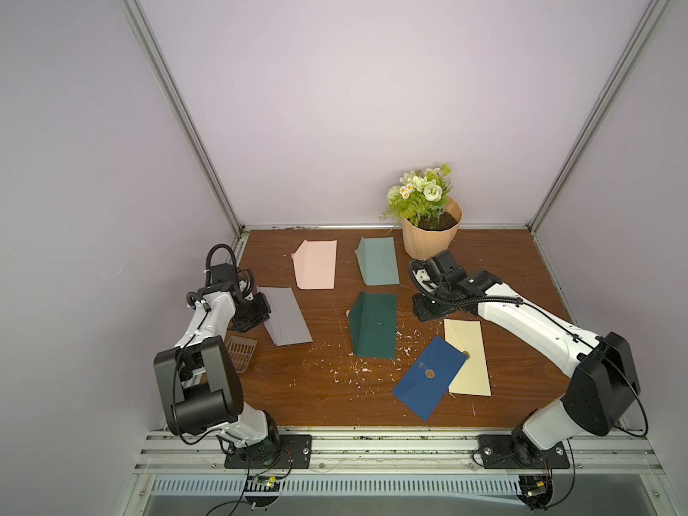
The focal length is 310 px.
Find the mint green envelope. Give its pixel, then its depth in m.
(377, 256), 1.136 m
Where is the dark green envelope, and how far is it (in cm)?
(373, 315), 99.9 cm
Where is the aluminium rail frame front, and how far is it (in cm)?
(335, 451), 76.6 cm
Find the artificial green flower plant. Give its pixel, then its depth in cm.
(419, 198), 90.0 cm
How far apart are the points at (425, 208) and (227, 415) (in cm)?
68.2
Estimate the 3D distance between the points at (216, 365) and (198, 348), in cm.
4.7
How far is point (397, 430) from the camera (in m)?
0.792
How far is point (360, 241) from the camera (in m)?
1.173
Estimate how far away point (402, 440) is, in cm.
77.6
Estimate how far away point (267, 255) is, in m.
1.160
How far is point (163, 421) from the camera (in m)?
0.848
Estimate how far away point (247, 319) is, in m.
0.783
